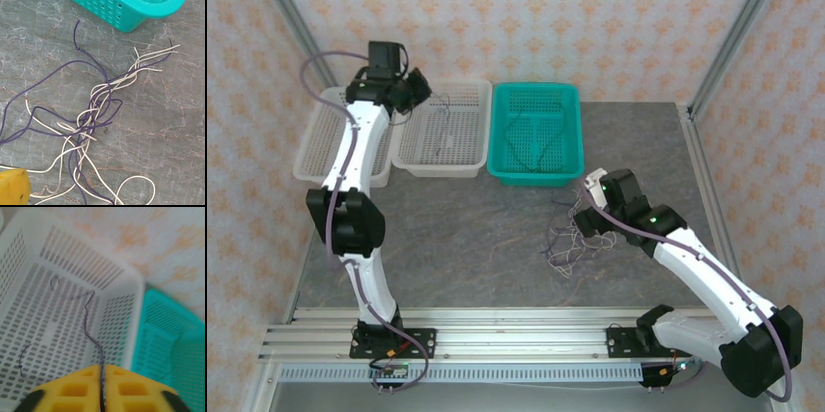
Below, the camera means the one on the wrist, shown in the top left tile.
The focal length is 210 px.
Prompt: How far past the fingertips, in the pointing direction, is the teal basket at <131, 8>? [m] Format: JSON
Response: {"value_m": 0.129}

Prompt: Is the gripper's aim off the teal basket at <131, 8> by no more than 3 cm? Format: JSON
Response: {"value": false}

